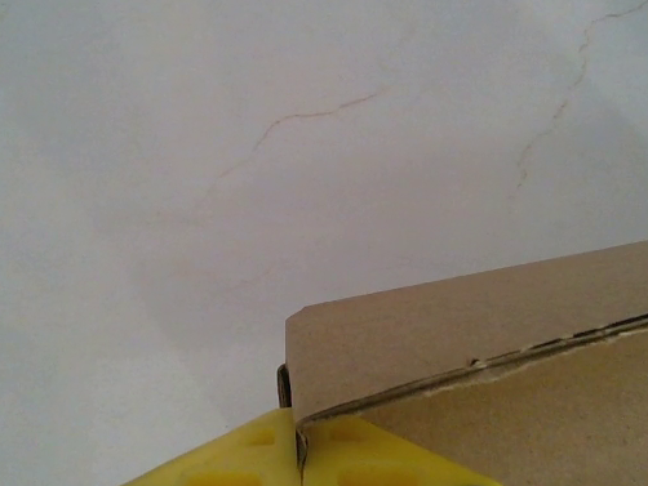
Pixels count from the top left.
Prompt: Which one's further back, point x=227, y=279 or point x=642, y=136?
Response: Point x=642, y=136

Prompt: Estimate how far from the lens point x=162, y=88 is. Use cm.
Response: 34.1 centimetres

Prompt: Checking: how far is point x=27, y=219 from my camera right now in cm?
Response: 29.5 centimetres

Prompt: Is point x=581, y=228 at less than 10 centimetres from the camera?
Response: No

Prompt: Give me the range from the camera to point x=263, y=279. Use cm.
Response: 28.3 centimetres

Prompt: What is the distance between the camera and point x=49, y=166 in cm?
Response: 31.2 centimetres

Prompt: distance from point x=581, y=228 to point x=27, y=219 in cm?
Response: 32.8 centimetres

